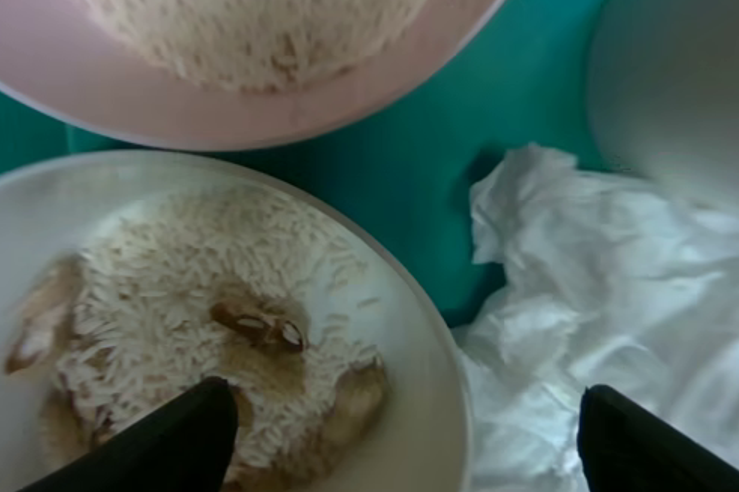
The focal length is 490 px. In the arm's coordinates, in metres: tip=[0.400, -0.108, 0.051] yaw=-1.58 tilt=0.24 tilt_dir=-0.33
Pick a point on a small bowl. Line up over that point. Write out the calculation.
Small bowl: pixel (21, 220)
Spot straight below the gripper: (394, 322)
Offset right in the picture ≈ -0.082 m
Offset up in the picture ≈ 0.032 m
Picture right, in the arm's axes = (cos(yaw), sin(yaw)) = (cos(-1.58), sin(-1.58)) = (-0.009, -1.000)
Picture up, in the arm's axes = (-sin(yaw), cos(yaw)) = (1.000, -0.009)
Move = offset right × picture right + offset up × picture up = -0.082 × (-0.009, -1.000) + 0.032 × (1.000, -0.009) = (0.033, 0.082) m
New position = tip + move = (0.400, -0.108) + (0.033, 0.082) = (0.433, -0.026) m
Distance to move = √(0.033² + 0.082²) = 0.088 m
Already lined up (within 0.02 m)? 0.088 ≥ 0.02, so no
